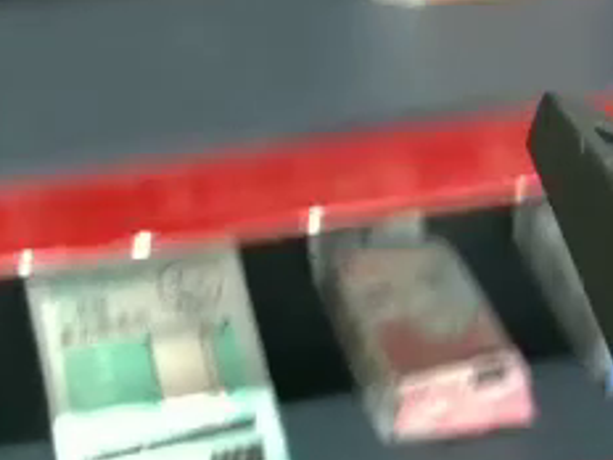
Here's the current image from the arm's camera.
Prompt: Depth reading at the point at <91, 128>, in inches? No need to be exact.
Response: 15in.

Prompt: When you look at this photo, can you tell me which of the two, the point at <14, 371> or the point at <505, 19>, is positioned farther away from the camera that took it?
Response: The point at <14, 371>.

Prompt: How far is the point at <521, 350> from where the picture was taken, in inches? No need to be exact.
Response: 31in.

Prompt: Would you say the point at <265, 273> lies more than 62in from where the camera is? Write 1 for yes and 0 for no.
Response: 0

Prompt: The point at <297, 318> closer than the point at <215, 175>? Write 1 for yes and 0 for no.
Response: 0

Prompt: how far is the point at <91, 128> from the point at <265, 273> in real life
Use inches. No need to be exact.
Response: 18in.

